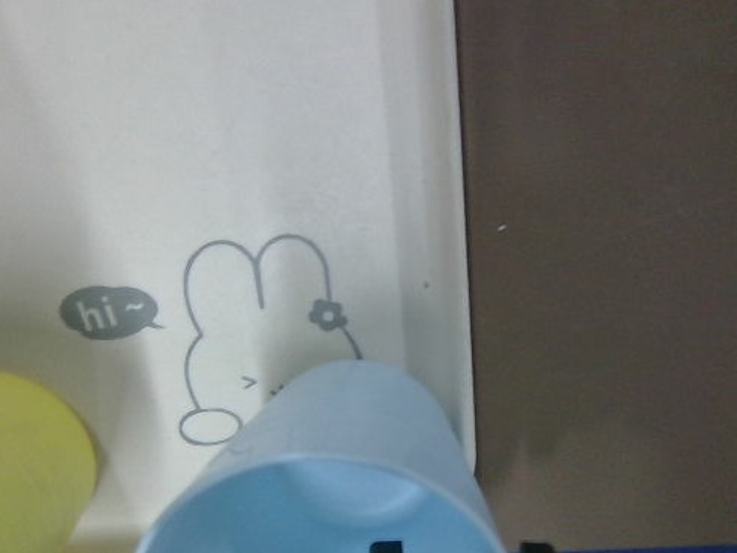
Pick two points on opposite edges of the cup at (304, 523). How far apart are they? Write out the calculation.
True size: about 6.5 cm
Opposite edges: (159, 518), (493, 530)
Size in the image = sqrt((493 - 159)^2 + (530 - 518)^2) = 334 px
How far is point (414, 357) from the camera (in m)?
0.206
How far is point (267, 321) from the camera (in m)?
0.203
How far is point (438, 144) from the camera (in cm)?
18.6
